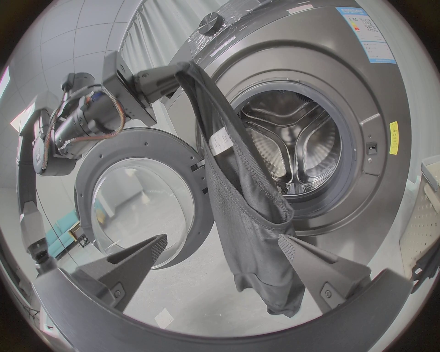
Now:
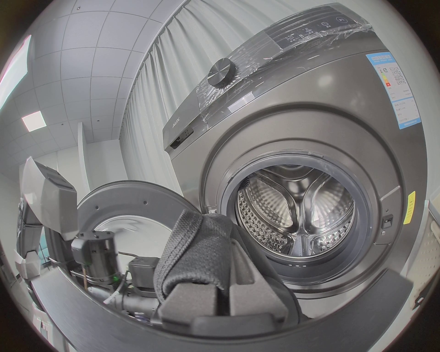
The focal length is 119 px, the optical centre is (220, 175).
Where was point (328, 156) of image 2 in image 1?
[305, 82]
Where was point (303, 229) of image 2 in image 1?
[296, 178]
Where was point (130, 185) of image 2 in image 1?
[130, 130]
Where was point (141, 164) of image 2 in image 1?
hidden
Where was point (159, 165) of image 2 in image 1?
hidden
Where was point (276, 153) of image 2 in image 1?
[260, 82]
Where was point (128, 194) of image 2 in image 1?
[129, 139]
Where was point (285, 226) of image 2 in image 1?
[278, 176]
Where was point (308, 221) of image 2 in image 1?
[301, 169]
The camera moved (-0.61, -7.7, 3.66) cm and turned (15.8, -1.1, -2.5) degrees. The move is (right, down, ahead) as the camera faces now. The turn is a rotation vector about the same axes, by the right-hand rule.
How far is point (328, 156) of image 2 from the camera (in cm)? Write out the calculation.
In image 1: (305, 82)
Lens distortion: too large to triangulate
Estimated depth ≈ 13.3 cm
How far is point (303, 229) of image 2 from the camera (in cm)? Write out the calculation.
In image 1: (296, 178)
Lens distortion: too large to triangulate
Estimated depth ≈ 43.3 cm
